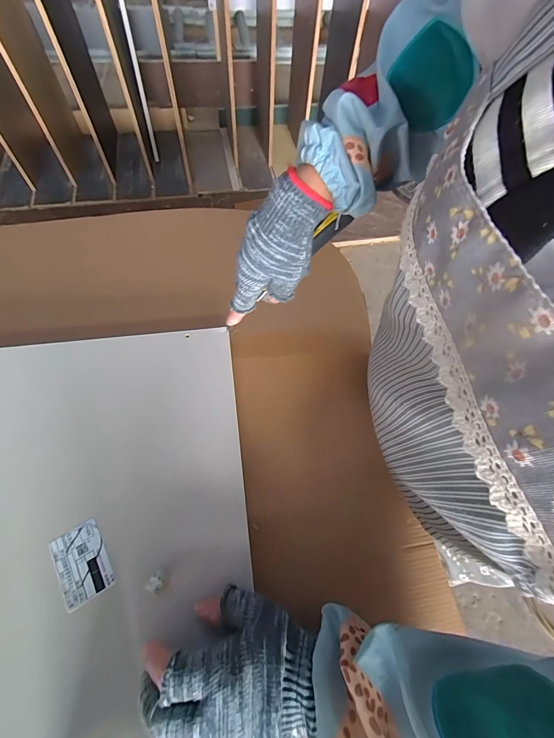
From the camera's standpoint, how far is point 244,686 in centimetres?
21.3

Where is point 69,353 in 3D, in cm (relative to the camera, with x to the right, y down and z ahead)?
(-24.3, -1.8, 38.0)

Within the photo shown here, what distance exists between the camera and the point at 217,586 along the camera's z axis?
27.5 cm

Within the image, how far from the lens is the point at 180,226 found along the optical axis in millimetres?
639

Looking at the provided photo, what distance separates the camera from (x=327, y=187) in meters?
0.284

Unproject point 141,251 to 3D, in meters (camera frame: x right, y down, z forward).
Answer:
(-0.273, -0.237, 0.653)

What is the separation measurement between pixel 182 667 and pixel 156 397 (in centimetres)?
25.5

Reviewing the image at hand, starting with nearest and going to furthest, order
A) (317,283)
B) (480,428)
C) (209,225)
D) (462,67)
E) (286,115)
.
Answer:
(480,428), (462,67), (317,283), (209,225), (286,115)

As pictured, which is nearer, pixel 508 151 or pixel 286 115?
pixel 508 151

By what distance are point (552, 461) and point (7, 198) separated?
7.255 feet

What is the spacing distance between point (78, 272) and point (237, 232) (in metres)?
0.320

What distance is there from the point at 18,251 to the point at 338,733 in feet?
2.502

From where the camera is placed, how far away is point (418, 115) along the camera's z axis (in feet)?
0.870

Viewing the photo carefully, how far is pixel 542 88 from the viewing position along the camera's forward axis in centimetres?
12.6

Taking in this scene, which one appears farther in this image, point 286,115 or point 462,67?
point 286,115

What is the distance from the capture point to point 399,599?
29.3 cm

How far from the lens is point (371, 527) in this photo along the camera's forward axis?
1.058 feet

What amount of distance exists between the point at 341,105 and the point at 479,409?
257mm

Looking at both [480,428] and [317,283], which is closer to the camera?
[480,428]

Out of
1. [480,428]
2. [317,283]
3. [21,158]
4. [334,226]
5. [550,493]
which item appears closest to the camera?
[550,493]

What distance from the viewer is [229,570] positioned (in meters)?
0.284

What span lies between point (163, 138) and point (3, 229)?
1.827 meters

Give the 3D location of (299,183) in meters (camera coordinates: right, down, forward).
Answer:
(0.019, -0.161, 0.281)
